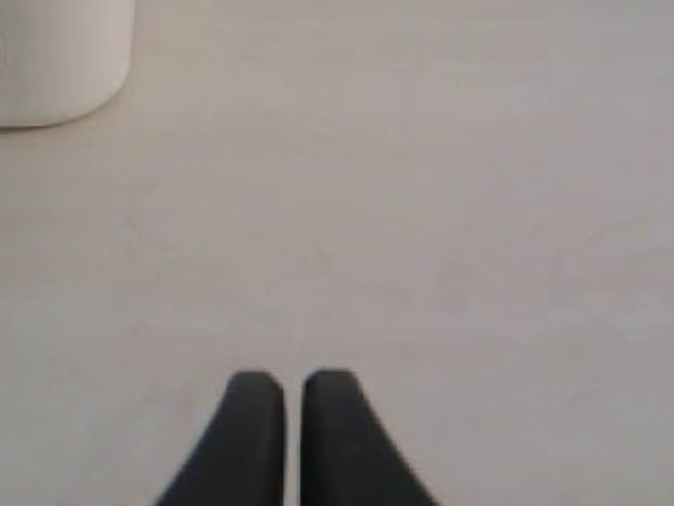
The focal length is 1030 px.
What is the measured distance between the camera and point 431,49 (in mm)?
552

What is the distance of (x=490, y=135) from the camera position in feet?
1.613

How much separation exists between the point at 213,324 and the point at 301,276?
0.140 ft

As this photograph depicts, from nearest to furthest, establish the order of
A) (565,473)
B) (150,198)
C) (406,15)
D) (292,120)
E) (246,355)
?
(565,473) → (246,355) → (150,198) → (292,120) → (406,15)

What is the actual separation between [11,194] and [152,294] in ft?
0.295

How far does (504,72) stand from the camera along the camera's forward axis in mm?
537

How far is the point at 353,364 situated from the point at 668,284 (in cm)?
13.5

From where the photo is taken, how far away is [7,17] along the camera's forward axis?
42.3cm

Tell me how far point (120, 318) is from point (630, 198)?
0.227 metres

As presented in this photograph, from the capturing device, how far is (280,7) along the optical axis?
0.579 m

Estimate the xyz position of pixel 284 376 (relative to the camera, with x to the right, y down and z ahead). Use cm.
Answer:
(-1.8, 4.3, 36.6)

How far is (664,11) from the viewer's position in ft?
1.968

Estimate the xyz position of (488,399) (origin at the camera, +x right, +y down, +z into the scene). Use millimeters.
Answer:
(52, 50, 365)

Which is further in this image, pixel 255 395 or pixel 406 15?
pixel 406 15

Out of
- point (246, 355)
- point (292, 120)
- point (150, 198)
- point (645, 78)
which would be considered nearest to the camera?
point (246, 355)

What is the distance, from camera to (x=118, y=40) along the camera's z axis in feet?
1.554

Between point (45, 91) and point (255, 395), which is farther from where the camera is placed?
point (45, 91)

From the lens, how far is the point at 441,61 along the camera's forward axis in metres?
0.541

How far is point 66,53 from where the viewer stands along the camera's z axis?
0.446m

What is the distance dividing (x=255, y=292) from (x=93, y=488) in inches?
3.98

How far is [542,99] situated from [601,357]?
0.178 meters

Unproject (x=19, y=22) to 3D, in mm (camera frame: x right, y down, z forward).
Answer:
(-133, -97, 426)

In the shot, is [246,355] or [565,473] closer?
[565,473]
